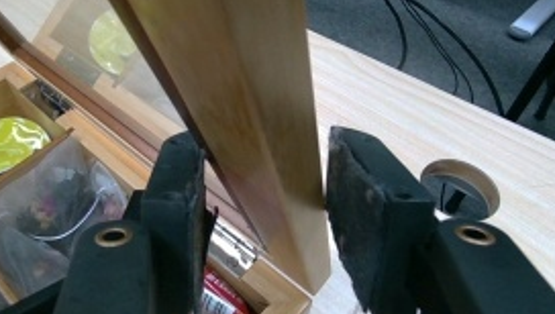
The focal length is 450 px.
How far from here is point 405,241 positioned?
77mm

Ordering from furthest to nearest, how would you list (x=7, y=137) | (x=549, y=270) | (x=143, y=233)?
(x=549, y=270) → (x=7, y=137) → (x=143, y=233)

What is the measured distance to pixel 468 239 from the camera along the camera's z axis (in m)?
0.07

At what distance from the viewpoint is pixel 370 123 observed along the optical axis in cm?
34.6

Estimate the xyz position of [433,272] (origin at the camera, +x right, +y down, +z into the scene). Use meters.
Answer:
(0.024, 0.017, 0.072)

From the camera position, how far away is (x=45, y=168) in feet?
0.69

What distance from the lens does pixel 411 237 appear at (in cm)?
7.6

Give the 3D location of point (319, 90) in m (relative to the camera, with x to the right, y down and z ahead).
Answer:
(0.033, -0.054, 0.365)

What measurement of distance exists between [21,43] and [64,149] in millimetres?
73

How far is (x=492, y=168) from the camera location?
32.5 cm

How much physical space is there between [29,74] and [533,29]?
1.58m

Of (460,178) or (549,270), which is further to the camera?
(460,178)

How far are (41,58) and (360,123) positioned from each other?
0.23 metres

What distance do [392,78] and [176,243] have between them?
1.107 ft

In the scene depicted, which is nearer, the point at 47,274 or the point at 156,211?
the point at 156,211

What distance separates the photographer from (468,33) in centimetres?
148.9

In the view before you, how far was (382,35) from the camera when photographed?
1462 millimetres

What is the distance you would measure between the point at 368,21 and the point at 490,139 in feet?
4.12

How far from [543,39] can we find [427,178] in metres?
1.43

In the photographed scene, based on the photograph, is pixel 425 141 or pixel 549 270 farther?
pixel 425 141

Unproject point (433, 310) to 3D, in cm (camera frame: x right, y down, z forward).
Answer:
(2.4, 2.4, 7.2)

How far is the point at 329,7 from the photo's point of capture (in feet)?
5.11

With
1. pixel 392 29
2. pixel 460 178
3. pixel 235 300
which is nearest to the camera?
pixel 235 300
